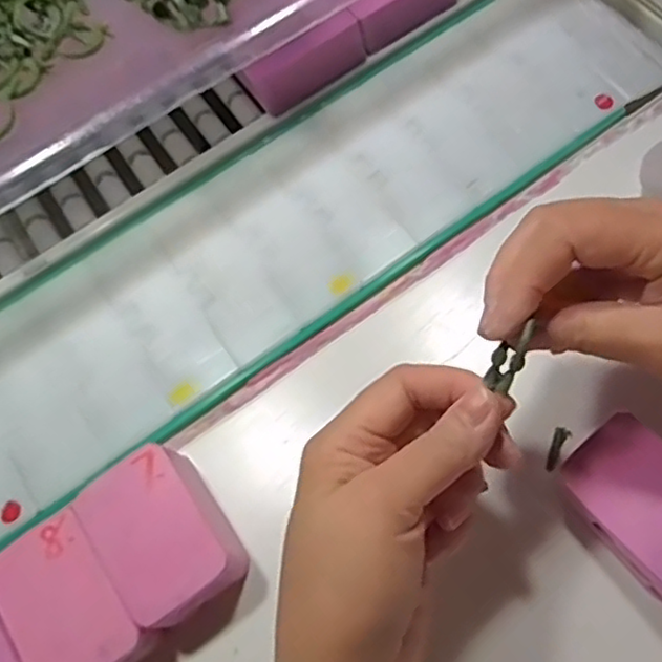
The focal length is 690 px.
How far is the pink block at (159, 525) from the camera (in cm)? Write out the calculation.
Endpoints: (114, 465), (201, 604)
True size ≈ 7.4 cm
Apparent size = sqrt((201 - 114)^2 + (604 - 465)^2) = 164 px
Depth = focal length * true size / apparent size = 690 * 7.4 / 164 = 31.1 cm
